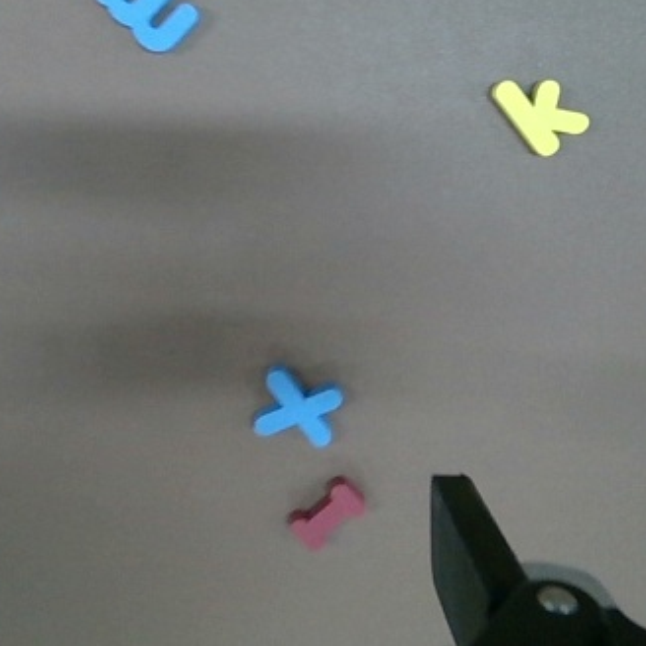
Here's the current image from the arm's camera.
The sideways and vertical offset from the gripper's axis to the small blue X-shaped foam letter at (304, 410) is 3 centimetres to the right and 4 centimetres down.
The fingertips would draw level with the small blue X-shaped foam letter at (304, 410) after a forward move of 14 centimetres.
